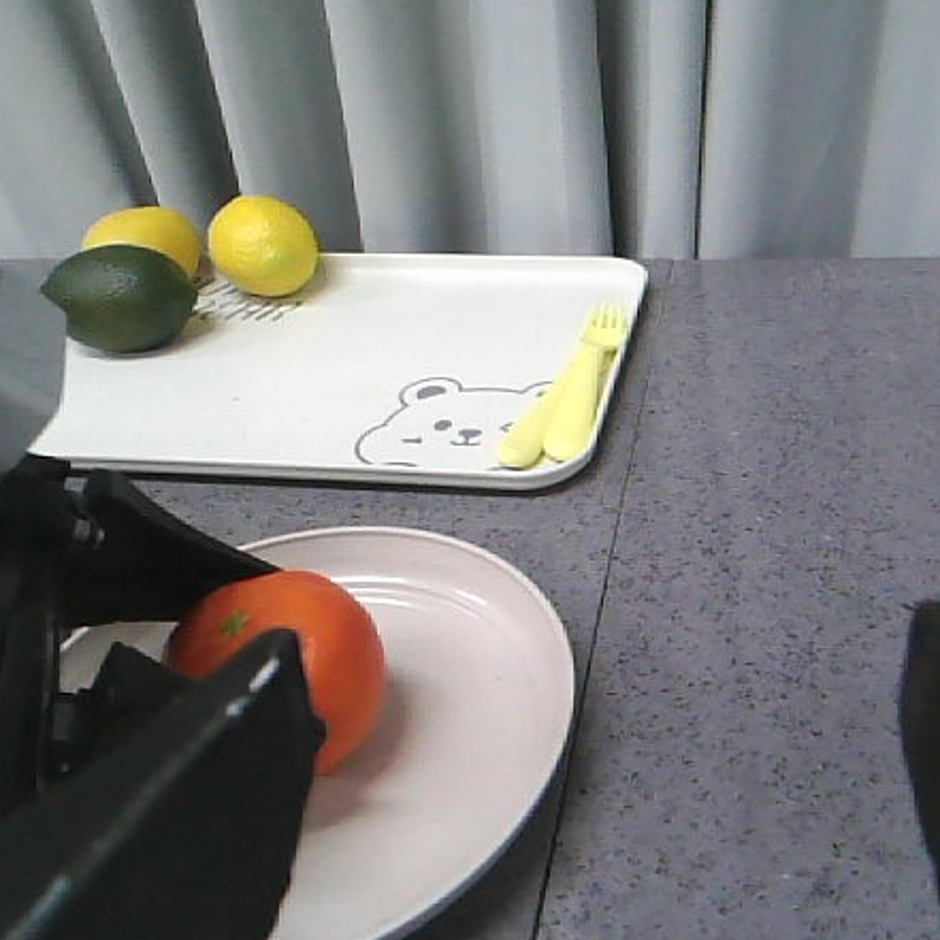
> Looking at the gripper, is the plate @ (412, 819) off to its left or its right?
Left.
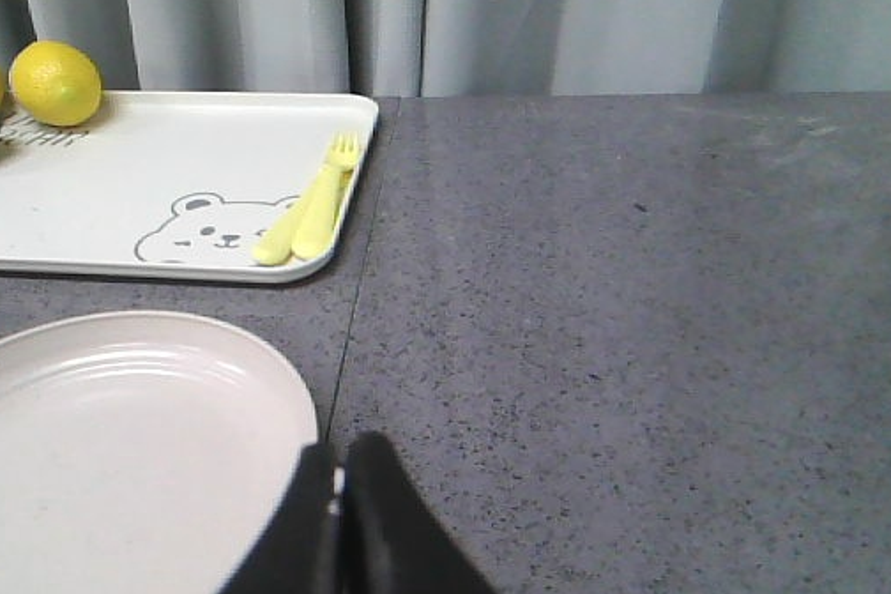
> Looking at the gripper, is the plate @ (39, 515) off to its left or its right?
Left.
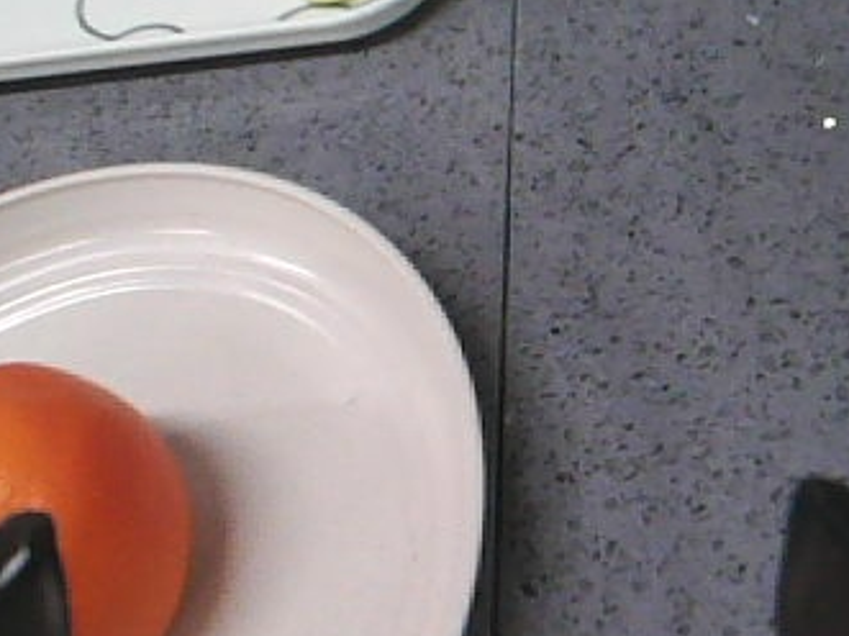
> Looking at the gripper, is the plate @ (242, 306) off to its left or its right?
Left.
